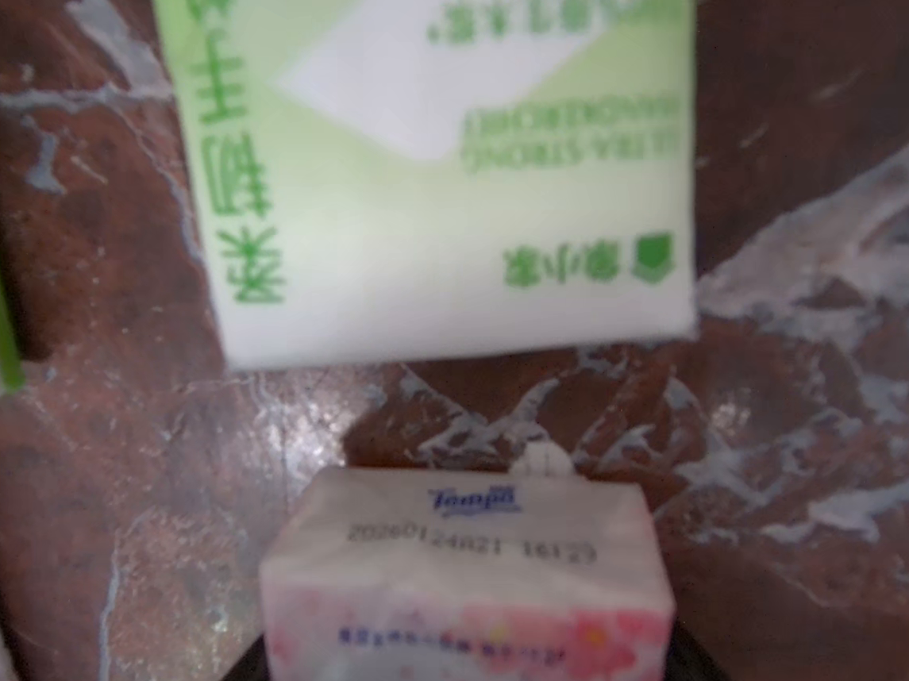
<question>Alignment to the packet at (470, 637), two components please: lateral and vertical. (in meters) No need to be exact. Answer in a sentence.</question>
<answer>To line the gripper up with the packet at (470, 637), it should move 0.00 meters to the left and 0.03 meters up.</answer>
